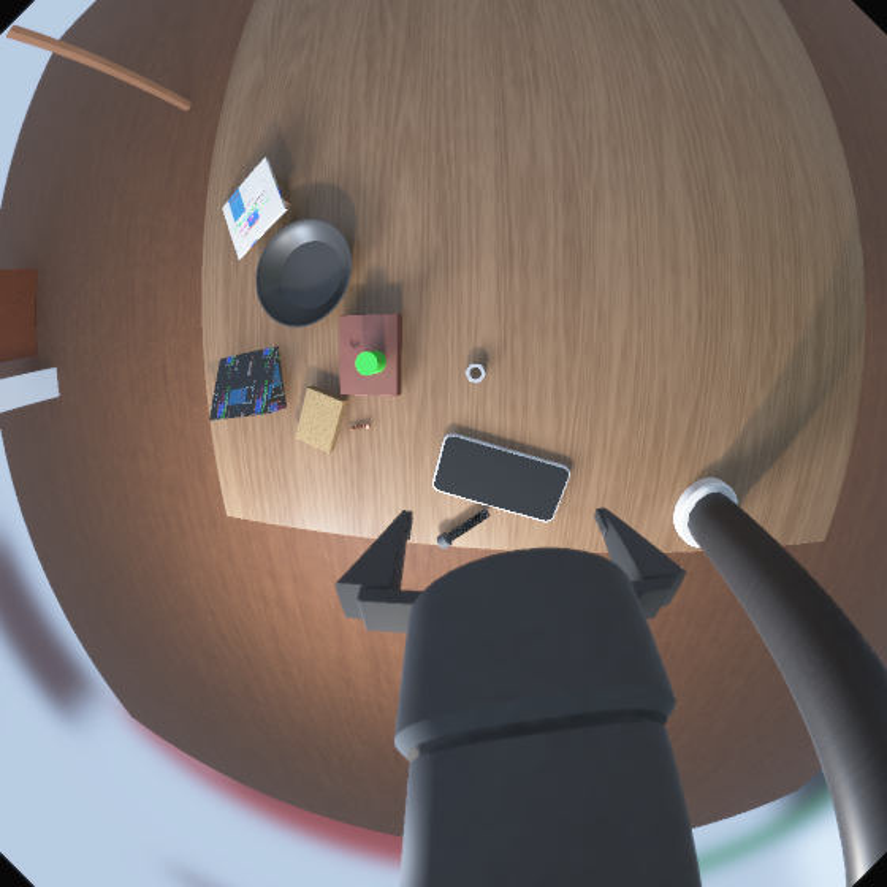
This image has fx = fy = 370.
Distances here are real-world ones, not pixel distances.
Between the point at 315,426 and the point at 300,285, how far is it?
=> 17.4 centimetres
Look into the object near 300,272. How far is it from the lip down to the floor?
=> 2.3 centimetres
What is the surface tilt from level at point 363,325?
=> 0°
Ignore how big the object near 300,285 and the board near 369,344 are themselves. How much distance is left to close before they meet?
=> 0.9 centimetres
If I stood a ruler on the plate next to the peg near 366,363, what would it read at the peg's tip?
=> 2.9 centimetres
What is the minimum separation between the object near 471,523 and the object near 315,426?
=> 16.7 centimetres
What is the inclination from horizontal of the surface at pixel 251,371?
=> 28°
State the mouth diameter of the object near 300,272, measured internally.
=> 12.6 centimetres
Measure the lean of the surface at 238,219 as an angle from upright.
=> 74°
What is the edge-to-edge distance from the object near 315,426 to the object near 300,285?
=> 7.1 centimetres
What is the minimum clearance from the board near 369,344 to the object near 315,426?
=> 0.8 centimetres
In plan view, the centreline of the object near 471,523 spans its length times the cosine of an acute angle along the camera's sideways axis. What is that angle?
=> 40°
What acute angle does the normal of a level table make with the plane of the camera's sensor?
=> 72°
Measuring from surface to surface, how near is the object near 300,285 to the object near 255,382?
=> 4.0 centimetres
